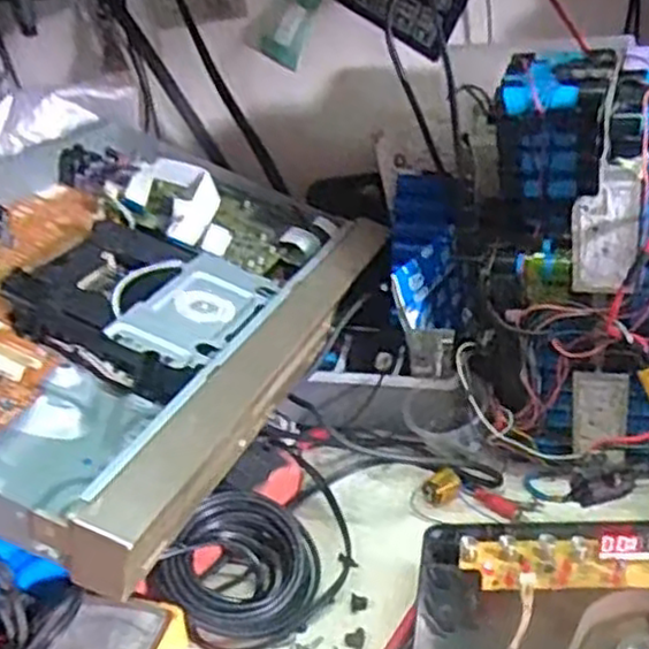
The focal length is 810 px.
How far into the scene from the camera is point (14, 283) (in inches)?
21.97

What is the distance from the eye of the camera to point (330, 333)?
0.632m

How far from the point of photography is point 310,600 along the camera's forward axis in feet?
1.818

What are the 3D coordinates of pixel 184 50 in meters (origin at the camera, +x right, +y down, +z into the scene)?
(-0.115, -0.230, 0.761)

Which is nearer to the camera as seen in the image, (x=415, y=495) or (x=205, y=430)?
(x=205, y=430)

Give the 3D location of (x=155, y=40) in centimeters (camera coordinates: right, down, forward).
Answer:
(-14.0, -23.8, 76.7)

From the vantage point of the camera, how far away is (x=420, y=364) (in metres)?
0.645

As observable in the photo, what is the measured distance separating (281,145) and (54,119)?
192 mm

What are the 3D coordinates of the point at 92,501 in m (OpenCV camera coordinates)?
(-0.115, 0.090, 0.415)

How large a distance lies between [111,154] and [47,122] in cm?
5.5

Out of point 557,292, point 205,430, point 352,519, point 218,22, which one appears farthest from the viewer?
point 218,22

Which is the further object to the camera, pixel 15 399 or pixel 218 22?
pixel 218 22

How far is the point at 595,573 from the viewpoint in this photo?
1.580 ft

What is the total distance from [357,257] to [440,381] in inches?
4.69

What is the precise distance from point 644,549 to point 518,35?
0.426m

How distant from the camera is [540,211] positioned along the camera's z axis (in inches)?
21.89

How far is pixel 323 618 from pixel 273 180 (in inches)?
15.52

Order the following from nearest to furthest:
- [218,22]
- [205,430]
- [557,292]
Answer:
[205,430] → [557,292] → [218,22]

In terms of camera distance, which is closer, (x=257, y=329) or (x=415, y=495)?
(x=257, y=329)

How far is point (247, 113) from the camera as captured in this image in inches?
30.72

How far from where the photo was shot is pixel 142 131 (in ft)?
2.633

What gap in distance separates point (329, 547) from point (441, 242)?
252mm

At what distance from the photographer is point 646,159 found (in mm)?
464
